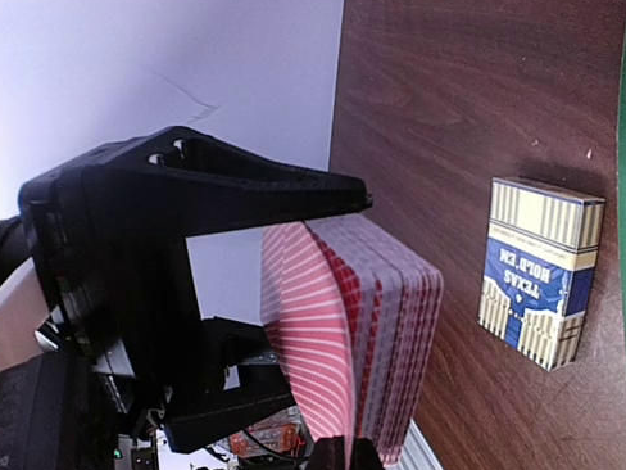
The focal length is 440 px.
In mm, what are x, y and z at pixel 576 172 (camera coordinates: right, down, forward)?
(133, -31, 191)

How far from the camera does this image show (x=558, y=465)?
0.676ft

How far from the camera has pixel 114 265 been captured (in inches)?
4.65

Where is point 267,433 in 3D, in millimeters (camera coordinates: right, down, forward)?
(-99, 417, 853)

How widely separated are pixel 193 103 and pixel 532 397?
19.28 inches

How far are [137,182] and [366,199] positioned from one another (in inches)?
2.60

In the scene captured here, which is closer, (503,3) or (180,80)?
(503,3)

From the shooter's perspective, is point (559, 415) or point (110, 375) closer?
point (110, 375)

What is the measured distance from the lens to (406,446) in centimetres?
39.9

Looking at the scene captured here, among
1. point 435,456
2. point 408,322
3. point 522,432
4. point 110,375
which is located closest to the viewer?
point 408,322

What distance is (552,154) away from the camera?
0.206m

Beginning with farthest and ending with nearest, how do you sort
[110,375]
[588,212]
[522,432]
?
[522,432] > [588,212] > [110,375]

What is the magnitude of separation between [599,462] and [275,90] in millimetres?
516

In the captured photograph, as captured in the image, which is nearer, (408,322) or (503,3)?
(408,322)

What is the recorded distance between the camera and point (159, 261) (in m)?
0.155

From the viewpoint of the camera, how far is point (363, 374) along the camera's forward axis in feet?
0.312

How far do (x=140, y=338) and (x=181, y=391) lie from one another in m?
0.032

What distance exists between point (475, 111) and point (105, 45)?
0.433 metres

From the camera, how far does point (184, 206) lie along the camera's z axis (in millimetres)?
114

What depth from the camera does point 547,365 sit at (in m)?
0.196

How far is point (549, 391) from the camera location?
21.7cm

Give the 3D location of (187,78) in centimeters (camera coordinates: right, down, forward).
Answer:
(-15.8, -19.3, 50.6)

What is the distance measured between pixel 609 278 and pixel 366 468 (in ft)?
0.548
